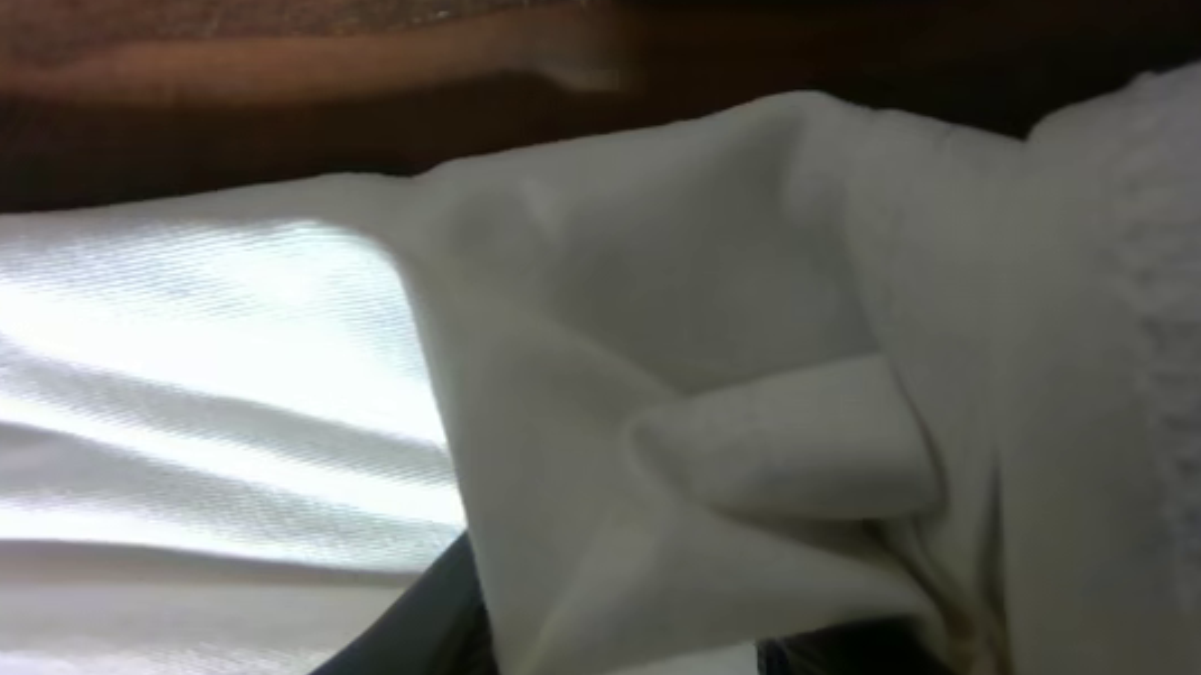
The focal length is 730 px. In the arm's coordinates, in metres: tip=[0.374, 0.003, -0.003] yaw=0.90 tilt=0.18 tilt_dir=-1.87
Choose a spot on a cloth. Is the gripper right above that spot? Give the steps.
Cloth: at (879, 364)
Where the gripper would land: (650, 513)
Error right in the picture ≈ 0.027 m
Error up in the picture ≈ 0.029 m
Picture right, in the arm's axes = (cos(yaw), sin(yaw)) = (cos(0.90), sin(0.90)) = (0.622, 0.783)
Picture up, in the arm's axes = (-sin(yaw), cos(yaw)) = (-0.783, 0.622)
Move = error right * picture right + error up * picture up = 0.027 * (0.622, 0.783) + 0.029 * (-0.783, 0.622) = (-0.006, 0.039) m
New position = tip + move = (0.374, 0.003) + (-0.006, 0.039) = (0.368, 0.042) m
Distance to move = sqrt((-0.006)^2 + 0.039^2) = 0.039 m
Lined up (within 0.02 m)? 0.039 >= 0.02, so no
